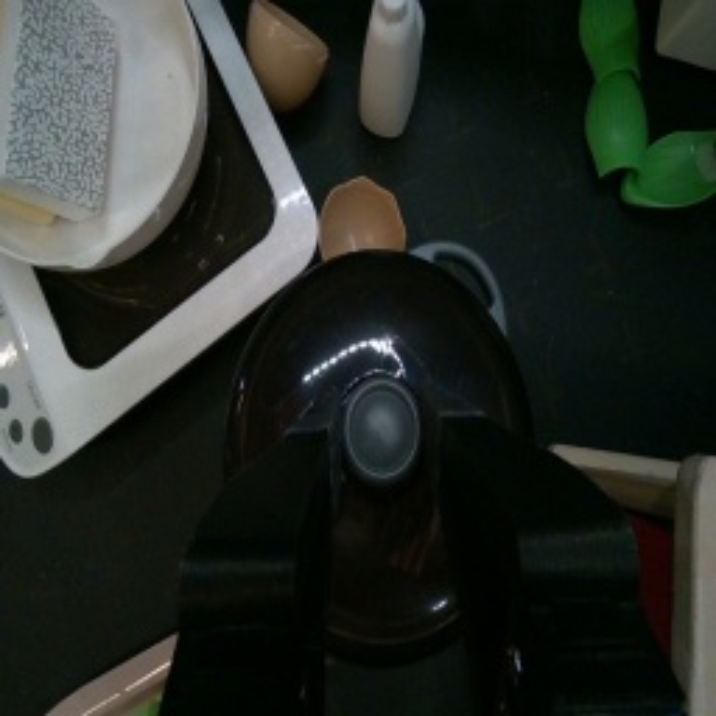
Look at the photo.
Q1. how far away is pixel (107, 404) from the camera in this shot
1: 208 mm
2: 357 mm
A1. 1: 208 mm

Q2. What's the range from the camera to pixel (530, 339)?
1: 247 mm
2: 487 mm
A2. 1: 247 mm

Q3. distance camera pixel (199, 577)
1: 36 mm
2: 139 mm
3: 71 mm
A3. 3: 71 mm

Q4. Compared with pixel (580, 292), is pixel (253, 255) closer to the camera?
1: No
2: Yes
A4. 2: Yes

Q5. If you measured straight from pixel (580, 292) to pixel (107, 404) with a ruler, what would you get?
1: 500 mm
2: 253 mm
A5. 2: 253 mm

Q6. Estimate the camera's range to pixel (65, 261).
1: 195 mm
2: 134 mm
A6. 1: 195 mm

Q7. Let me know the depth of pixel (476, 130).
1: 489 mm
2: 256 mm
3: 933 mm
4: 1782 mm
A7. 2: 256 mm

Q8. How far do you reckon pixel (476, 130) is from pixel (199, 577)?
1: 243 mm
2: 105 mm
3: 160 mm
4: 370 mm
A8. 1: 243 mm

